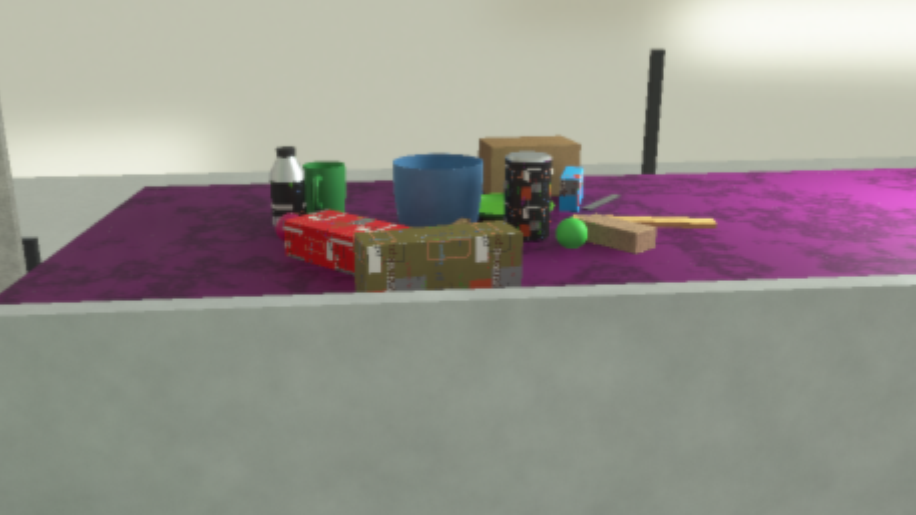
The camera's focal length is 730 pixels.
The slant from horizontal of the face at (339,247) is 90°.
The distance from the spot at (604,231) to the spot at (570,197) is 19.7 centimetres.
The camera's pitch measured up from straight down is 72°.
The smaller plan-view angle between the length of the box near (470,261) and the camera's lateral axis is 20°.
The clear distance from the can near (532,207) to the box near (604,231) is 3.7 centimetres.
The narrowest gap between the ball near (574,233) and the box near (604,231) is 2.2 centimetres.
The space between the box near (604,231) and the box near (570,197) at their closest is 12.6 centimetres.
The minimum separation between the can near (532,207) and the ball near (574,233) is 2.4 centimetres.
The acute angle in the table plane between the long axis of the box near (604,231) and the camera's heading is 42°.
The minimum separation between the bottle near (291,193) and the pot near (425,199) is 14.3 centimetres.
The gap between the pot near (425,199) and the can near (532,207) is 3.7 centimetres.
